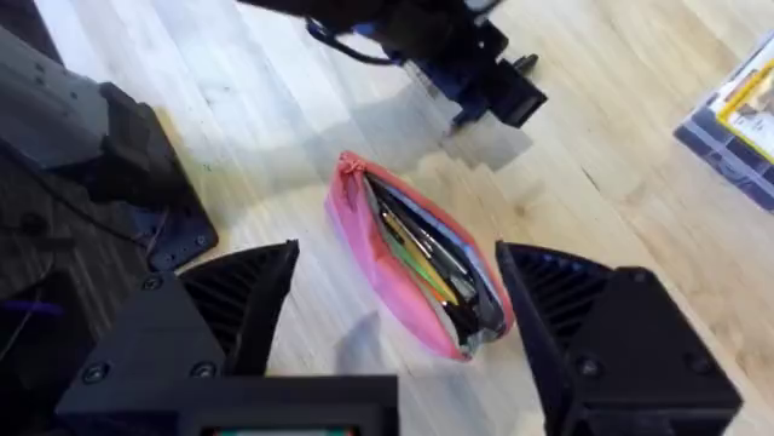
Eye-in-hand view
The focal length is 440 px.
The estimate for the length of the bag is 22 cm.
